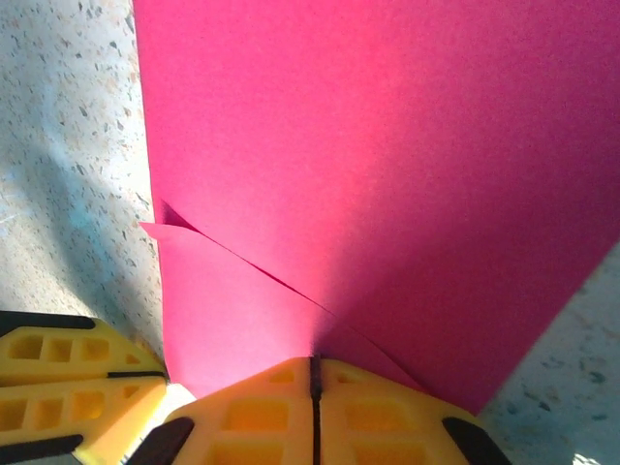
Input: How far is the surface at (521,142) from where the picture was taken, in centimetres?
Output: 4.9 centimetres
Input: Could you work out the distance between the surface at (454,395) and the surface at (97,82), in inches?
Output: 4.7 inches
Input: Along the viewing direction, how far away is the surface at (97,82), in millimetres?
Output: 106 millimetres
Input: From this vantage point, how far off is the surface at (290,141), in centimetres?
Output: 7.3 centimetres
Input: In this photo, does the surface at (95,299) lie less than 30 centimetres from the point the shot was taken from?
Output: Yes
